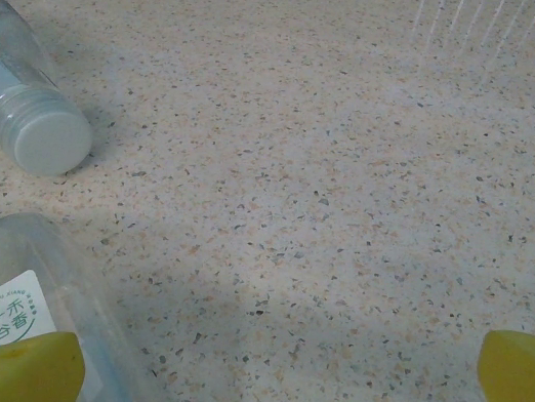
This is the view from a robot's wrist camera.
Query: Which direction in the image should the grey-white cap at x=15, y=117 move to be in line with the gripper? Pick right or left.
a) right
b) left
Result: a
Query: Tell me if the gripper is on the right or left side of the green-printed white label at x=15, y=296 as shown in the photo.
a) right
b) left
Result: a
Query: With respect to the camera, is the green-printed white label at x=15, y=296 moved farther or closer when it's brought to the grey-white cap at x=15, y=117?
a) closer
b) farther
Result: b
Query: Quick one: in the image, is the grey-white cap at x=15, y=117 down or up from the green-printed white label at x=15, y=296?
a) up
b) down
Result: a
